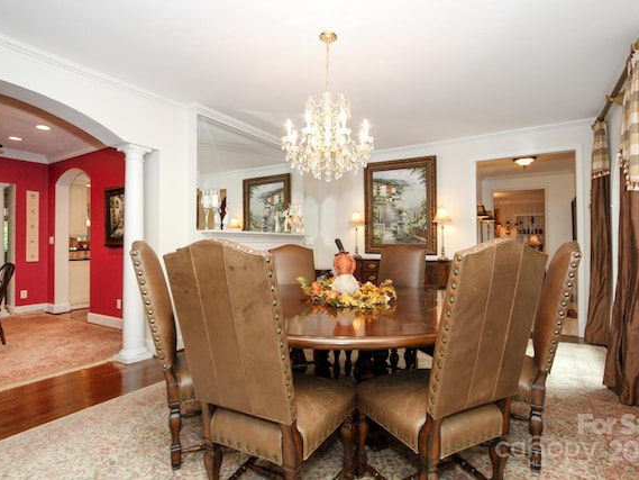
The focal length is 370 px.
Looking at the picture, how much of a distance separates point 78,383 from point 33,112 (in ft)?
9.85

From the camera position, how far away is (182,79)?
314cm

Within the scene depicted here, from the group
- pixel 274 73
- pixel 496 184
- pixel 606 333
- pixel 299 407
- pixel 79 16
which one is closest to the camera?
pixel 299 407

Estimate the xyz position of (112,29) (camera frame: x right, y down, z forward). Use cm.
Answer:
(-134, -137, 245)

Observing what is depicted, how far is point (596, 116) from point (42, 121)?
6212 mm

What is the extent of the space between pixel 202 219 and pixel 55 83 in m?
1.66

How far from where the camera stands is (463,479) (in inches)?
63.4

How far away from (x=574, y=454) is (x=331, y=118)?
238 centimetres

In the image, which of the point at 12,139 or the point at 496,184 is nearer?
the point at 12,139

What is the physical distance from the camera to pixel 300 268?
3.32 meters

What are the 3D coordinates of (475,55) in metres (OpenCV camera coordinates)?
(1.15, -1.36, 2.65)

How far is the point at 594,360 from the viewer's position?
3.23m

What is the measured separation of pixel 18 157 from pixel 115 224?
2377mm

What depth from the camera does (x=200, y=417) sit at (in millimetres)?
2256

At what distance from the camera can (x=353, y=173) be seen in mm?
5557

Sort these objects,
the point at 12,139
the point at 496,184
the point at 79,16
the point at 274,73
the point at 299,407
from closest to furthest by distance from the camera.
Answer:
the point at 299,407 < the point at 79,16 < the point at 274,73 < the point at 12,139 < the point at 496,184

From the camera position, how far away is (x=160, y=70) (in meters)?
2.99

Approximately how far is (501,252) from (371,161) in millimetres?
4395

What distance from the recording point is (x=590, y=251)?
154 inches

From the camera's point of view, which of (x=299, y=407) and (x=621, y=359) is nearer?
(x=299, y=407)

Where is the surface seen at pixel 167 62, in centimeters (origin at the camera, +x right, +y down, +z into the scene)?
(-116, -136, 286)

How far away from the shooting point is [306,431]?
4.28 ft
